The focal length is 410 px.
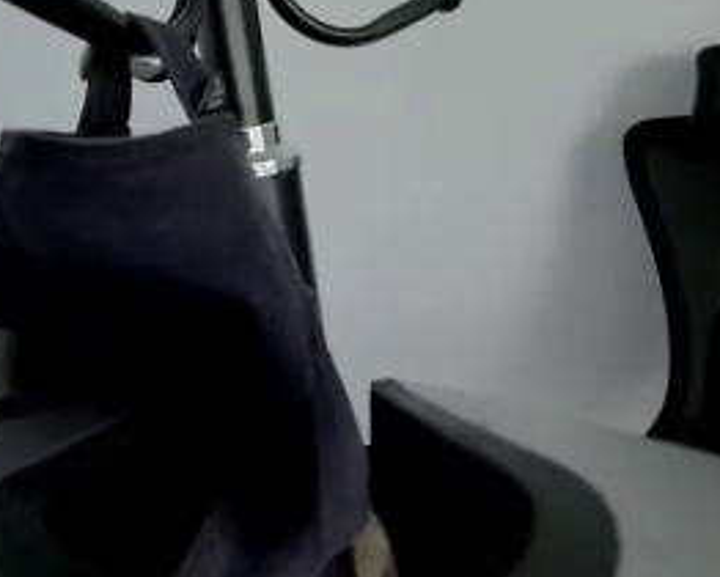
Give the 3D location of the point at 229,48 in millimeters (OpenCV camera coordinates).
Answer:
(-55, -103, 152)

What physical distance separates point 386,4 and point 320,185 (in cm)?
38.5

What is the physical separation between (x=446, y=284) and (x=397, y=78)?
42.5 cm

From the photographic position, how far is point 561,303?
843mm

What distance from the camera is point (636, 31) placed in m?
0.58

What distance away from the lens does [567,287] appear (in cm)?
82.4

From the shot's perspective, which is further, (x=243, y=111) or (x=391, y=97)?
(x=391, y=97)

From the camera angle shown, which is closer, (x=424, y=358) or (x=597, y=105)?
(x=597, y=105)

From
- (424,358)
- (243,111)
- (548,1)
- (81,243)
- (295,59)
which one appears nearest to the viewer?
(81,243)

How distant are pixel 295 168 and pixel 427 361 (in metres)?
0.84

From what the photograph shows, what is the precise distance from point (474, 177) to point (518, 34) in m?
0.27

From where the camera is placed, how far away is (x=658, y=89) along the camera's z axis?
0.62 m

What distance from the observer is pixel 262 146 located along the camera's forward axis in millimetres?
178

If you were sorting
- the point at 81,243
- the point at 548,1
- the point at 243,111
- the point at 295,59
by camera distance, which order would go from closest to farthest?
the point at 81,243
the point at 243,111
the point at 548,1
the point at 295,59

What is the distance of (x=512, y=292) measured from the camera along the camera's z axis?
2.807ft

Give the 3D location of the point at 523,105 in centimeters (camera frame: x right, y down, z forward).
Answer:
(30.2, -30.7, 68.4)

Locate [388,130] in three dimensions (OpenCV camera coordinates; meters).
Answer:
(0.062, -0.296, 0.758)

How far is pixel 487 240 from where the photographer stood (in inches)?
32.17

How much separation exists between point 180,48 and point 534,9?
2.361ft

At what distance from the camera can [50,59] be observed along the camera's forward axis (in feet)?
2.67

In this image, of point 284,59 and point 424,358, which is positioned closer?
point 284,59

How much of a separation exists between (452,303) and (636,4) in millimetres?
660

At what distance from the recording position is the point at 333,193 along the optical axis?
33.25 inches
